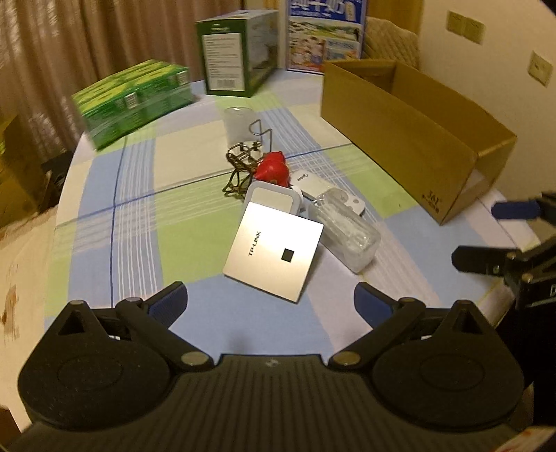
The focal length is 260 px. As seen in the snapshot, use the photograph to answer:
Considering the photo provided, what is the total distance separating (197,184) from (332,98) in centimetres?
30.5

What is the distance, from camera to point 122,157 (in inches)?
17.52

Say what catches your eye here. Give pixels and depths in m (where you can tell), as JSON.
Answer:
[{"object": "metal wire puzzle", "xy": [240, 167]}, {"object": "white remote", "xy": [325, 186]}, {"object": "clear plastic case", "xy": [344, 233]}, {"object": "red pig toy", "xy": [273, 169], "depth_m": 0.351}, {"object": "translucent cup", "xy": [238, 125], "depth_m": 0.406}, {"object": "silver TP-LINK panel", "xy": [275, 256], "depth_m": 0.275}]

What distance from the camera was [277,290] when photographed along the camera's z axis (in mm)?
266

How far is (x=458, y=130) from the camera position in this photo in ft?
1.349

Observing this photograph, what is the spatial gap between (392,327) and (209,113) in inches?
22.42

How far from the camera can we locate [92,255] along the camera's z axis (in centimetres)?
30.3

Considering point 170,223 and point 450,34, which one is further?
point 450,34

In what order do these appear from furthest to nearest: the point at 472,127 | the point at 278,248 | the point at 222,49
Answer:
the point at 222,49
the point at 472,127
the point at 278,248

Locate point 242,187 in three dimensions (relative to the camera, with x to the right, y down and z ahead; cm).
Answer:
(-4.3, -4.9, 37.2)

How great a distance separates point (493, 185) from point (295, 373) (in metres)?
0.576

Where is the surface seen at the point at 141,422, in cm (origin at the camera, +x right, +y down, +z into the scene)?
(-2.6, 4.0, 3.5)

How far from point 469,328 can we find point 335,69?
0.468 m

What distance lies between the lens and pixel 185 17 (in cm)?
105.0

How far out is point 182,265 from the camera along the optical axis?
29.8 centimetres

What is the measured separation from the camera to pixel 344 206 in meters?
0.285

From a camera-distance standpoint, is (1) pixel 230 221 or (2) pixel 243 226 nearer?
(2) pixel 243 226

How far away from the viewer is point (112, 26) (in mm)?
883
